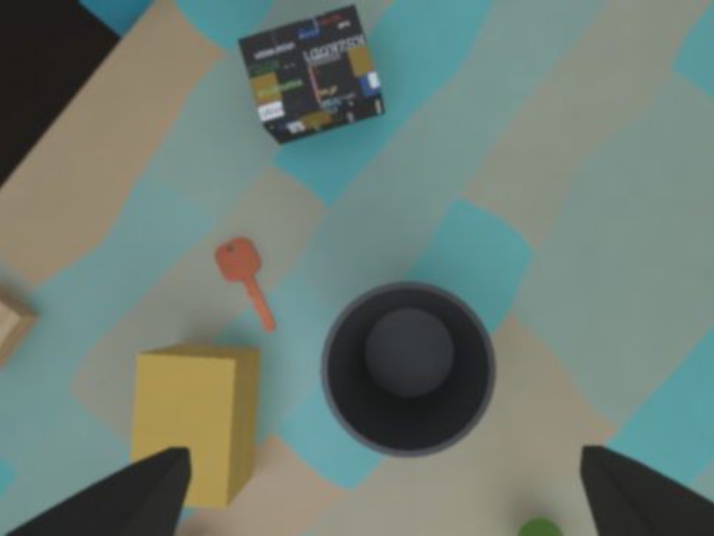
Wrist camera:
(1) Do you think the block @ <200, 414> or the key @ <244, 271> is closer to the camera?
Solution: the block
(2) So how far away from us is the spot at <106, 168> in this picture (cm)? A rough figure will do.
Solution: 40 cm
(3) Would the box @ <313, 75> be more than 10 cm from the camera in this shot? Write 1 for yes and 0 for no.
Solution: 1
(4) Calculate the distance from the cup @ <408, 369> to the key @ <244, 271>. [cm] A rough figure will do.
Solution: 10 cm
